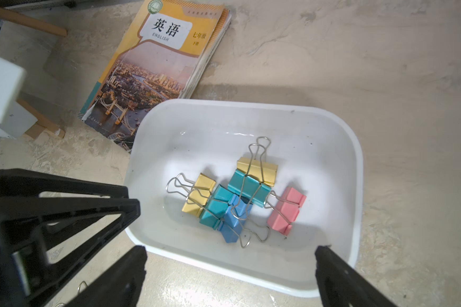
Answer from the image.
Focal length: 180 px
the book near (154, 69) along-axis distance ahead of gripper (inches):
10.6
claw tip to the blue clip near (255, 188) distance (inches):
5.3
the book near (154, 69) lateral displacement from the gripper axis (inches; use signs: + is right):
-5.2
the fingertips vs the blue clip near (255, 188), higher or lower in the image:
lower
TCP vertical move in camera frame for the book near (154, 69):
up
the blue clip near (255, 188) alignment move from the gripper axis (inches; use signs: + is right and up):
(1.2, -1.8)
